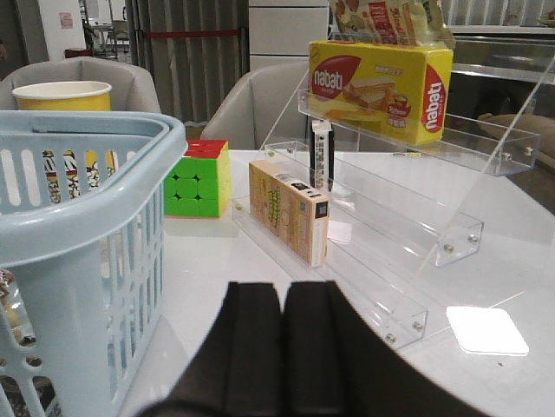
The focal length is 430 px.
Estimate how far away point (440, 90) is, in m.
0.42
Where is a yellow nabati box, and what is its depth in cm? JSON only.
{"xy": [381, 87], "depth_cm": 45.1}
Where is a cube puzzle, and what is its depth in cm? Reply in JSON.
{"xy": [198, 178], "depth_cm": 58.6}
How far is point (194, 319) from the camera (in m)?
0.41
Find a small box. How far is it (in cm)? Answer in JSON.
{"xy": [288, 209], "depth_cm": 50.1}
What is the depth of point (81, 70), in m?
1.07
